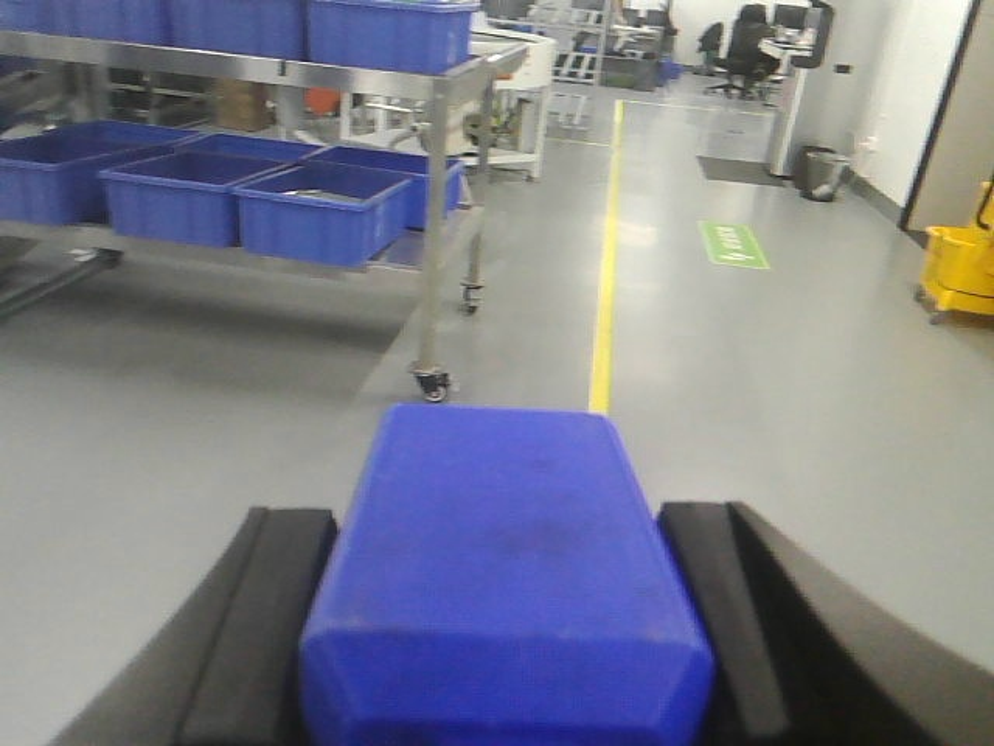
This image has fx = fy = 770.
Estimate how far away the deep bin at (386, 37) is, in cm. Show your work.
True size ≈ 40.5 cm
Edge pixels: (309, 37), (468, 37)
Size in the image = 468 - 309 = 159 px
Distance from the camera = focal length · true size / size in the image = 770 · 40.5 / 159 = 196.1 cm
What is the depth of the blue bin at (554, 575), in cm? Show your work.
True size ≈ 4.1 cm
Edge pixels: (325, 575), (679, 575)
Size in the image = 679 - 325 = 354 px
Distance from the camera = focal length · true size / size in the image = 770 · 4.1 / 354 = 8.9 cm
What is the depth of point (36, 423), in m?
1.91
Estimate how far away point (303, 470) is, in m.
1.78
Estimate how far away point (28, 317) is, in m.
2.49
